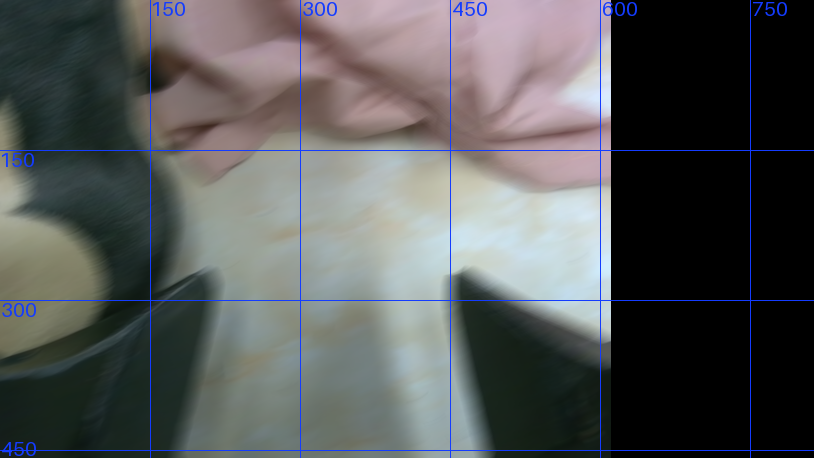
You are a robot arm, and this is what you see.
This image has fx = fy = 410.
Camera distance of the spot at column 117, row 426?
Maybe 87 mm.
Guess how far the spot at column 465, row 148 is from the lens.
245 mm or so.
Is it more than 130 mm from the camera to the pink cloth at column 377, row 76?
yes
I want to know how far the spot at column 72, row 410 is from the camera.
It's 72 mm away.
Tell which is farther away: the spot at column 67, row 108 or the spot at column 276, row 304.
Farther: the spot at column 276, row 304
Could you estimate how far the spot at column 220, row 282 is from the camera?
221 mm, roughly.
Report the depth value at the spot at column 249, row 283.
About 219 mm.
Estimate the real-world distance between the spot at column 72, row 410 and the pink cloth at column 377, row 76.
Approximately 202 mm.
